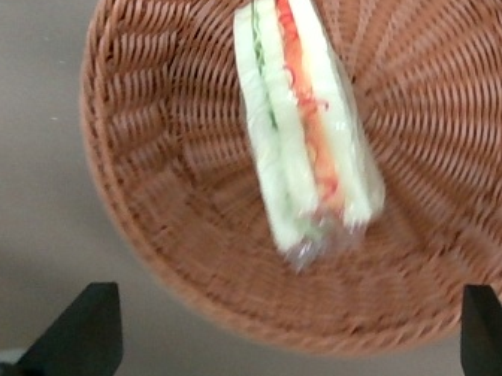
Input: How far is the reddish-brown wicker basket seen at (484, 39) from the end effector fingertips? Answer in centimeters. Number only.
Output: 23.5
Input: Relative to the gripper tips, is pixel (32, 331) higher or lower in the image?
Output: lower
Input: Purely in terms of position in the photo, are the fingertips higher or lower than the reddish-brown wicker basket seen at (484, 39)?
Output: lower
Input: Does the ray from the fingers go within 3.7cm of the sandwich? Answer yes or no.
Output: yes
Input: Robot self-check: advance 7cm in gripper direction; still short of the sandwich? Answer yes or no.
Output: yes
